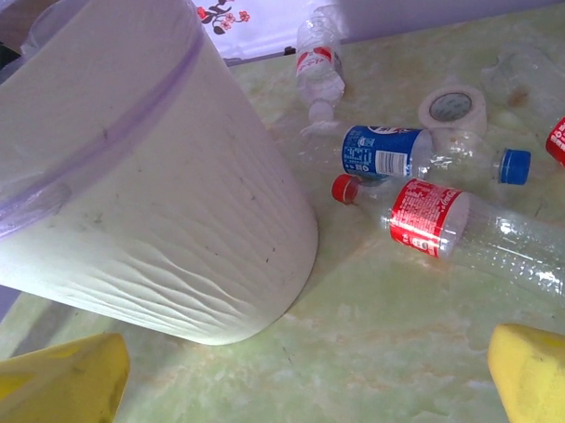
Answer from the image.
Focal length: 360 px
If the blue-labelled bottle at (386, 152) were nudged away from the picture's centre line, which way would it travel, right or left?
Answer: Right
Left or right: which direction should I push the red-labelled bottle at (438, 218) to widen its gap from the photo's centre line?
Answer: Right
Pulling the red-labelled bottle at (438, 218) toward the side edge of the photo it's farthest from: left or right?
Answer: Left
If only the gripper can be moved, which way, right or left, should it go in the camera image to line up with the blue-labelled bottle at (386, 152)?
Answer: Right
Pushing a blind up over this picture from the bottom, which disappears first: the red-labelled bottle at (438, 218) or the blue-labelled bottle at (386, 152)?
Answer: The red-labelled bottle
